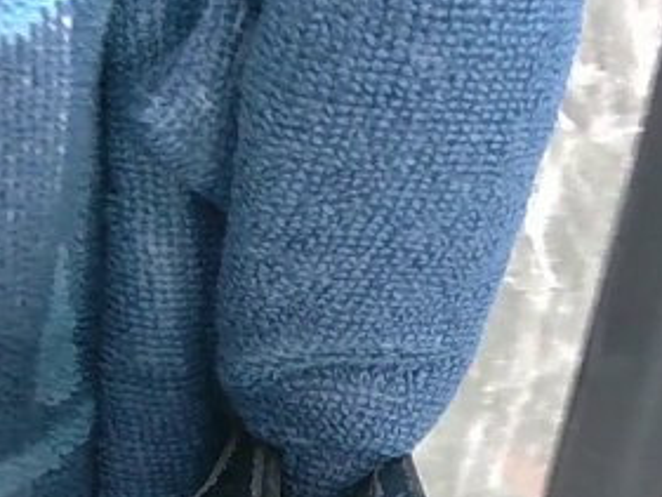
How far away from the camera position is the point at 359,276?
11.2 cm

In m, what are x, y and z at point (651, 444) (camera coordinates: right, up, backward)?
(0.119, -0.072, -0.332)

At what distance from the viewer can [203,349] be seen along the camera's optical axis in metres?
0.123

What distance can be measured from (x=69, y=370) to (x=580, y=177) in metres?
0.166

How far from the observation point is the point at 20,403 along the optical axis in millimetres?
113

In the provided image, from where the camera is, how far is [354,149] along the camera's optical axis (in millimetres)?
107

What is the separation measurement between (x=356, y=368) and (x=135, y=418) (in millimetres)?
31

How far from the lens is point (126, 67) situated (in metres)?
0.115

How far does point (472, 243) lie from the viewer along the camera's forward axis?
11.6cm

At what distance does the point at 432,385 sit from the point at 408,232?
0.074 feet

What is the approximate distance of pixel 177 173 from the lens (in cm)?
11.6

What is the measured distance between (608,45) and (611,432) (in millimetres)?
129

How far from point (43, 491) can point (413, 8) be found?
0.075 metres

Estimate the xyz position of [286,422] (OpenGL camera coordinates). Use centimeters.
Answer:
(-0.6, -2.2, -11.7)

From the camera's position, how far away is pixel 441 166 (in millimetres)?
110

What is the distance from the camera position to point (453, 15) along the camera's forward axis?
105 millimetres

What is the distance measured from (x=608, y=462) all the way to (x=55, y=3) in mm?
256

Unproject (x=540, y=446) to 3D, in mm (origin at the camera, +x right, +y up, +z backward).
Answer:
(62, -58, -265)
